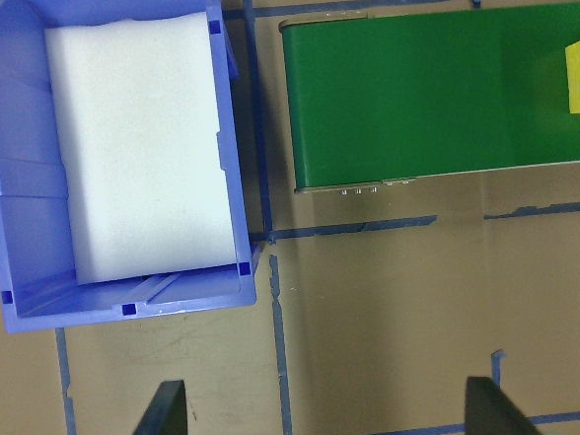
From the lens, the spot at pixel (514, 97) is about 42.6 centimetres away.
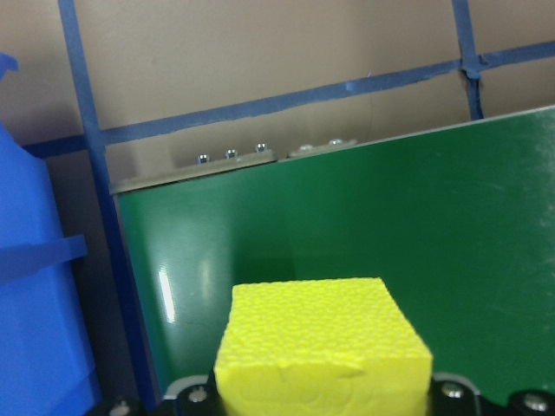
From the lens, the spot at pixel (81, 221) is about 25.7 centimetres away.
